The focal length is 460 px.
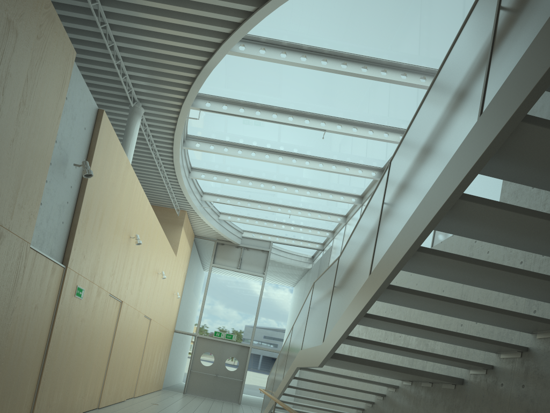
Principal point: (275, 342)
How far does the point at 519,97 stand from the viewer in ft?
6.00

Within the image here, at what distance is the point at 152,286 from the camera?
36.0ft

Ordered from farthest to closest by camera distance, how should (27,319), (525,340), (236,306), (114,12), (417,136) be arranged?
(236,306) → (114,12) → (27,319) → (525,340) → (417,136)

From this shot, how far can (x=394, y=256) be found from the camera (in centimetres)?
303

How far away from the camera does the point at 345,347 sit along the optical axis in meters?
10.5

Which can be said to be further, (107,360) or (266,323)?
(266,323)

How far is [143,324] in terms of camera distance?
1089cm

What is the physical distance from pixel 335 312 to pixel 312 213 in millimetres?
9533

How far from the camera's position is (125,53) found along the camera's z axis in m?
6.40

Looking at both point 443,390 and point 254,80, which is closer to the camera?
point 443,390

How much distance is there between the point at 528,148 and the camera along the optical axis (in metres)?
2.11

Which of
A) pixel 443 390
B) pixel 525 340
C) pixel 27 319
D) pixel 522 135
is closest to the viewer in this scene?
pixel 522 135

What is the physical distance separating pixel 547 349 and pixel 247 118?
6.71 metres

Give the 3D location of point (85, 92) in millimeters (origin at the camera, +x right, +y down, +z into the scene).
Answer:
(-2211, -2928, 5328)

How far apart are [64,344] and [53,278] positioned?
41.0 inches

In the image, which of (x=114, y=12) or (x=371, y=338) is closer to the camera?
(x=114, y=12)

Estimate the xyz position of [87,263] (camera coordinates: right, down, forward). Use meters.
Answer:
(-2.59, -1.10, 6.30)

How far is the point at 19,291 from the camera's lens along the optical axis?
457cm

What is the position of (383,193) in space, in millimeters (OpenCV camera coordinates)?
(879, -1206, 3689)

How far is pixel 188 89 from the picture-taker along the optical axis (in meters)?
7.12

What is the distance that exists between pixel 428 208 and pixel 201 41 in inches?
200

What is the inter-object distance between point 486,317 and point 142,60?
6.09m

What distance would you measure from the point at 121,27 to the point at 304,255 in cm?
1143
